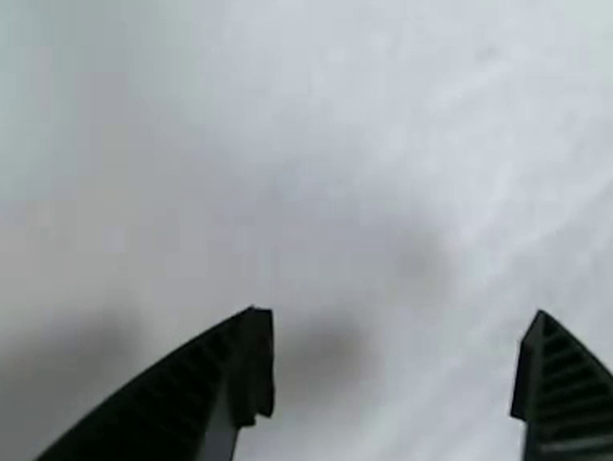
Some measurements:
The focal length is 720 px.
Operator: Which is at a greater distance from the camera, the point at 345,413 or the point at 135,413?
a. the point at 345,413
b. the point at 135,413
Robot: a
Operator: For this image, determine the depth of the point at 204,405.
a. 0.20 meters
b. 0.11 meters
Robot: b
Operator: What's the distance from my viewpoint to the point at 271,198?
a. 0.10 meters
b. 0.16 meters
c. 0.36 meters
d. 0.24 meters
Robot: b
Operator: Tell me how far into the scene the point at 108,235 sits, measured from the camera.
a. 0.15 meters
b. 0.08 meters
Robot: a
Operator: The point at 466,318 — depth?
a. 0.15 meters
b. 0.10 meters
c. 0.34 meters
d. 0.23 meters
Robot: a
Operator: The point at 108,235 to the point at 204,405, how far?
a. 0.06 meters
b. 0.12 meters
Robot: a
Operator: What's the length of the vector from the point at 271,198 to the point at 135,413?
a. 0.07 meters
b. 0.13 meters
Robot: a
